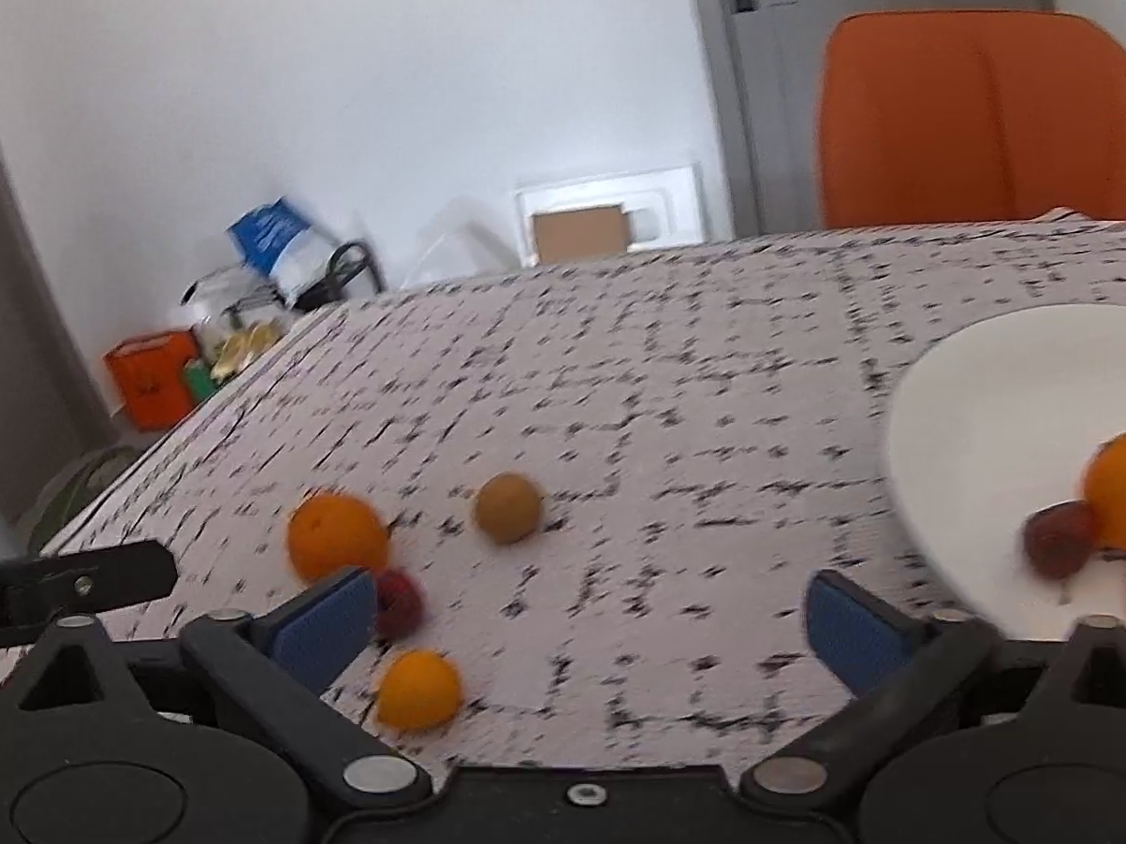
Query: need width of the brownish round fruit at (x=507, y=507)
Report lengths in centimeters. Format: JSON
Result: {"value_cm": 2.7}
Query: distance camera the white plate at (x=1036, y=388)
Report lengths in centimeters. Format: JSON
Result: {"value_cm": 23.5}
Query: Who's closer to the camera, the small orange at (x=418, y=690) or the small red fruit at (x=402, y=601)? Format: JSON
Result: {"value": "small orange"}
